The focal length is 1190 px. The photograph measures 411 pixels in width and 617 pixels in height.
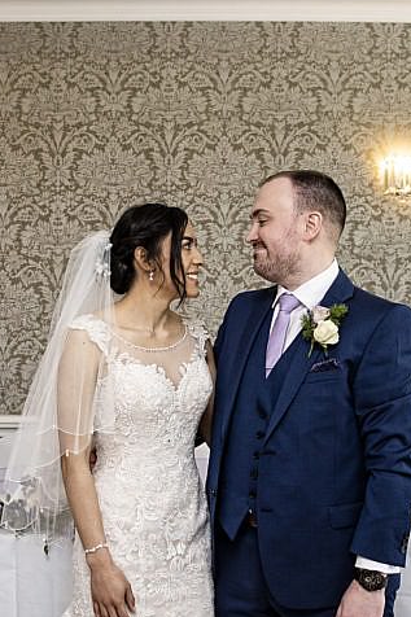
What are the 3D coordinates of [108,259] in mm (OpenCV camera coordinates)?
(-231, -114, 2840)

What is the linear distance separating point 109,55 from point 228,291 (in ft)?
4.46

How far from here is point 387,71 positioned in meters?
6.40

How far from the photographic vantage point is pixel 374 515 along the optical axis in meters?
2.56

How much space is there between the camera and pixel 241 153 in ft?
20.7

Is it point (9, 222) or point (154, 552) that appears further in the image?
point (9, 222)

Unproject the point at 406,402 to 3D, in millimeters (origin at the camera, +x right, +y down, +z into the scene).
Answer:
(438, 206, 2621)

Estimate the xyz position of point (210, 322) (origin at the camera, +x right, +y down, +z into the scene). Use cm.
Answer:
(3, 7, 630)

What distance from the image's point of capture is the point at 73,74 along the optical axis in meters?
6.28

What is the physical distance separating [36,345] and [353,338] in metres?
3.75

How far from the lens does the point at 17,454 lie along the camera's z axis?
2.91 meters

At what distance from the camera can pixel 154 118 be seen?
629 cm

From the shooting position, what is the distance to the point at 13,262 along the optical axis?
625cm

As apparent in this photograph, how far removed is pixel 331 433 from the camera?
105 inches

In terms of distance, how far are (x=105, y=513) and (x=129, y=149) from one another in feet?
12.4

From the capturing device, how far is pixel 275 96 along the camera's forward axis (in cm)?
633

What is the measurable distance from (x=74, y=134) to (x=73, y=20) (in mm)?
573

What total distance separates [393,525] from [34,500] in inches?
37.0

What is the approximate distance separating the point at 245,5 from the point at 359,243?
134cm
